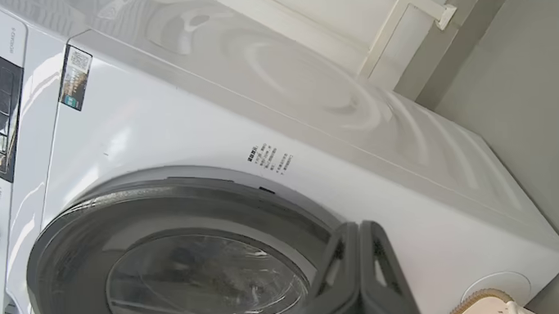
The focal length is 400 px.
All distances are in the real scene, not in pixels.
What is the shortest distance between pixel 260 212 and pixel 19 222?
0.340 metres

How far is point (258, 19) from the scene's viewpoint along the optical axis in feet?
4.954

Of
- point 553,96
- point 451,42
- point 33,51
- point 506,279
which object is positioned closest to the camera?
point 33,51

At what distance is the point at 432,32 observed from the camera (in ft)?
4.536

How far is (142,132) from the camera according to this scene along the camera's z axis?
50.1 cm

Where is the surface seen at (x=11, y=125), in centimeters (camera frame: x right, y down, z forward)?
(-30.6, -3.4, 51.6)

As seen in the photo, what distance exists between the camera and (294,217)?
1.560 ft

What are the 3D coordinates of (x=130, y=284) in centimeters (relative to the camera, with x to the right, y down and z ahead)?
(-22.7, 19.6, 63.7)

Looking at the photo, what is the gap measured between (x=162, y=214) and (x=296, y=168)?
17.0 centimetres

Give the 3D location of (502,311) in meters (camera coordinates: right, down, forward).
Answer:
(0.324, 0.227, 0.527)

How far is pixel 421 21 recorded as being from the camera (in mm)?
1412

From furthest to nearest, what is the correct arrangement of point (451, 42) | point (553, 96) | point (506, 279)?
point (451, 42)
point (553, 96)
point (506, 279)

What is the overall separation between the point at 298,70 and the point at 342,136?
232 millimetres

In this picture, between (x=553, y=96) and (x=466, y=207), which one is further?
(x=553, y=96)

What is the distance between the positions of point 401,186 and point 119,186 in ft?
1.096

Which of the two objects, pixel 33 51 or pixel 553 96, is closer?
pixel 33 51

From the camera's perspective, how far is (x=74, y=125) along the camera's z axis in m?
0.505

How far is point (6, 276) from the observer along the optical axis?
0.629 m

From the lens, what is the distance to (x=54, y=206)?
0.561 meters

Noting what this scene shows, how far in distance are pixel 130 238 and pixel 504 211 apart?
0.533 meters

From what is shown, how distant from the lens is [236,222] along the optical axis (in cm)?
49.9

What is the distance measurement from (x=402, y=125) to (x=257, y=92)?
302mm
